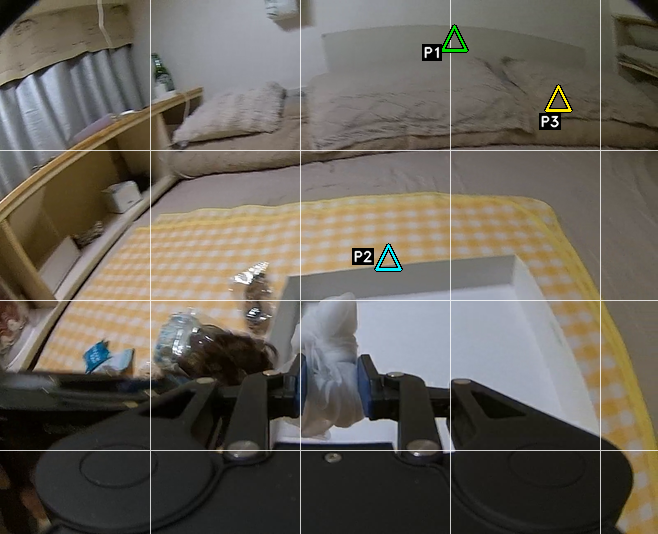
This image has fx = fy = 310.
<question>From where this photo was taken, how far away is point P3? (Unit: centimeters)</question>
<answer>67.7</answer>
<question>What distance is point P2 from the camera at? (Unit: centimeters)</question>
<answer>48.3</answer>
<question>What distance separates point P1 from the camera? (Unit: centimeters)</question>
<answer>84.3</answer>
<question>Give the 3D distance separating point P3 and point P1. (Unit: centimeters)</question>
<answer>47.7</answer>
